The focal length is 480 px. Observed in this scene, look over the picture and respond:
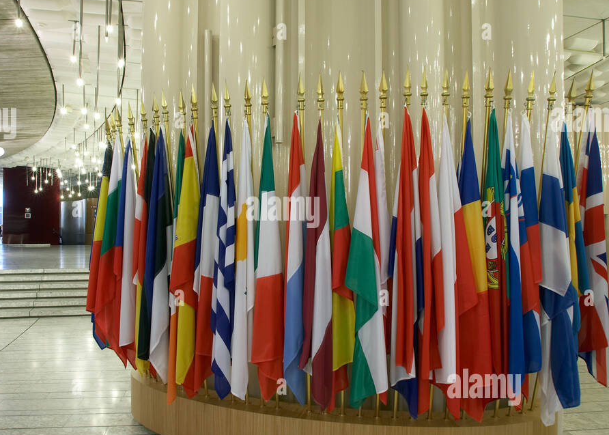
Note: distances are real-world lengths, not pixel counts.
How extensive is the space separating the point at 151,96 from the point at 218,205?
1228mm

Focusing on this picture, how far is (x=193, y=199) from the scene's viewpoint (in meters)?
3.16

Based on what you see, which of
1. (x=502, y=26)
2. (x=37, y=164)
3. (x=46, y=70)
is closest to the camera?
(x=502, y=26)

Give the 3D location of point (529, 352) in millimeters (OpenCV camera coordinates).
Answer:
(1258, 762, 2737)

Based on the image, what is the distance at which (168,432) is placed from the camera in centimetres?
329

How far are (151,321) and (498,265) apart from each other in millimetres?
2186

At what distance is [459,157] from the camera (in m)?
3.09

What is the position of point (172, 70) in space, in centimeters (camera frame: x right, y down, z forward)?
(-100, -111, 368)

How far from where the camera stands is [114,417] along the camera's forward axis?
12.2ft

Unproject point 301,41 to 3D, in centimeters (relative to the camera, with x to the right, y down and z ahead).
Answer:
(-2, -113, 318)

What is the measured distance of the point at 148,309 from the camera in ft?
10.5

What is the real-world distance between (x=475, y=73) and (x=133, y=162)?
238 centimetres

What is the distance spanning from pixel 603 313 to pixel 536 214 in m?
0.78

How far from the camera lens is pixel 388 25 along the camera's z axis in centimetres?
326

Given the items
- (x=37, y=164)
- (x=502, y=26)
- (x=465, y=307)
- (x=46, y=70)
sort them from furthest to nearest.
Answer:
(x=37, y=164)
(x=46, y=70)
(x=502, y=26)
(x=465, y=307)

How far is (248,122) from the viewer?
3111 millimetres

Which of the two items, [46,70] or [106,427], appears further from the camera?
[46,70]

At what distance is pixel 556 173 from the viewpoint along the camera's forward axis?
113 inches

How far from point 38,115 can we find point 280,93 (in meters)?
11.5

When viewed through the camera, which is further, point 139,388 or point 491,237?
point 139,388

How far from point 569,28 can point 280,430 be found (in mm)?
8305

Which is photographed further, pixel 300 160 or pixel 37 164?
pixel 37 164

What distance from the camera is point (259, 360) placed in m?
2.80
